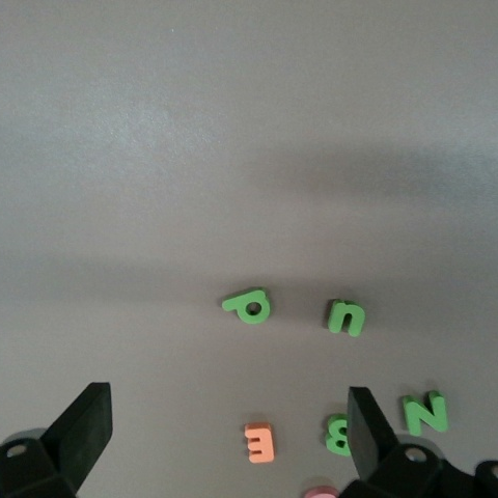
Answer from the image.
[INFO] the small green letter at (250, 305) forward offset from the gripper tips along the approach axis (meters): 0.137
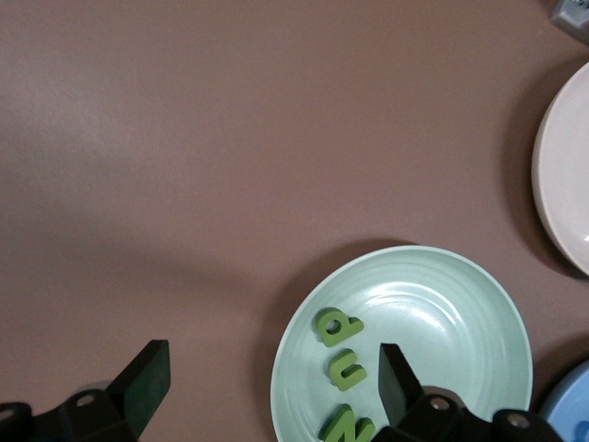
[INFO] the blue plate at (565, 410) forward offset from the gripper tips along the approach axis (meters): 0.118
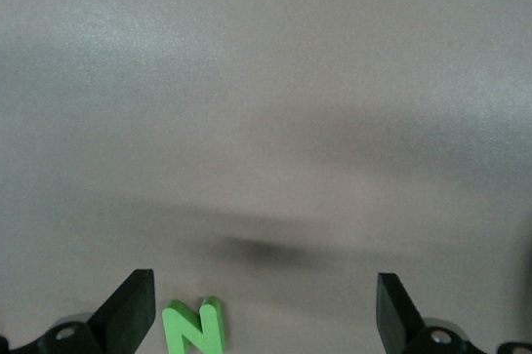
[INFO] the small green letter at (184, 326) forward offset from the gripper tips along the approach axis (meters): 0.033
